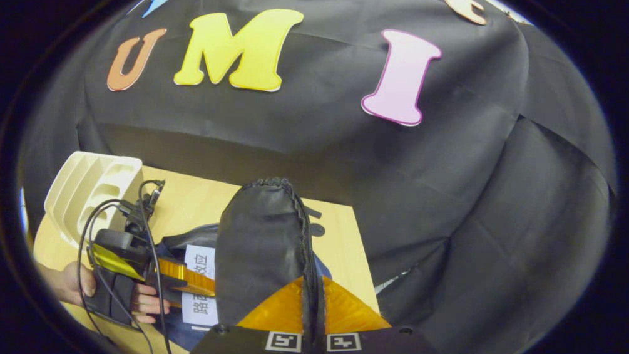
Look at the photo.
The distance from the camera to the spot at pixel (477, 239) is 53 cm.
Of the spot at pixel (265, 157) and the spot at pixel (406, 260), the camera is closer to the spot at pixel (265, 157).
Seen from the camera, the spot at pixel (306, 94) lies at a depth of 51 cm.
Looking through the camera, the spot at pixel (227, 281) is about 13 cm away.
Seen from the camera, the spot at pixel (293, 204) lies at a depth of 17 cm.
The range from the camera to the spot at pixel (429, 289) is 65 cm.
